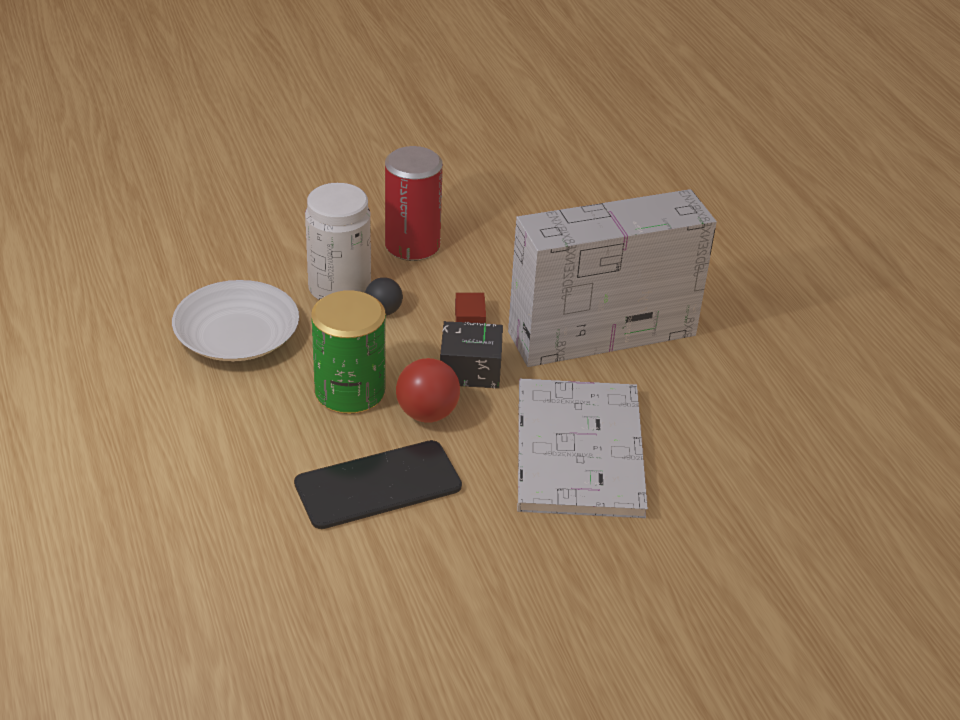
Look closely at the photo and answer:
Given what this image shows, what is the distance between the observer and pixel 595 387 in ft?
4.95

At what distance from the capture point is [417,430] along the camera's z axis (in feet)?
4.81

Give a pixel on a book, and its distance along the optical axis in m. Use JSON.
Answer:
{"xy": [580, 449], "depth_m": 1.435}

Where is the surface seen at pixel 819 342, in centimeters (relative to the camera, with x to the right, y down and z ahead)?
(38.1, -2.0, 160.4)

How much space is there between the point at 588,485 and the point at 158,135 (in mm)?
823

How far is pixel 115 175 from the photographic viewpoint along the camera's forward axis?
5.895ft

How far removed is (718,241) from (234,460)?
0.67 meters

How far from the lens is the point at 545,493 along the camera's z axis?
138.6 centimetres

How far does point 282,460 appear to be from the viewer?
142.4 centimetres

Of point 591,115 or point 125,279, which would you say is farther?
point 591,115

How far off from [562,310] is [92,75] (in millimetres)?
855

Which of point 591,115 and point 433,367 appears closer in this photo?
point 433,367

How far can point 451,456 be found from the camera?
1.44 meters

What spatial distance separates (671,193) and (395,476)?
43.3 centimetres

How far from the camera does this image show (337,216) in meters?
1.54

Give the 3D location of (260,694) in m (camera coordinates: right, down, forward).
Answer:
(-0.186, 0.283, 1.209)

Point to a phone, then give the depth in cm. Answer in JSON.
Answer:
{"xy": [376, 484], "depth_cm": 139.3}

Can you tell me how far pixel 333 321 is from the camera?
1.42 meters

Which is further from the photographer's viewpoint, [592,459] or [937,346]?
[937,346]
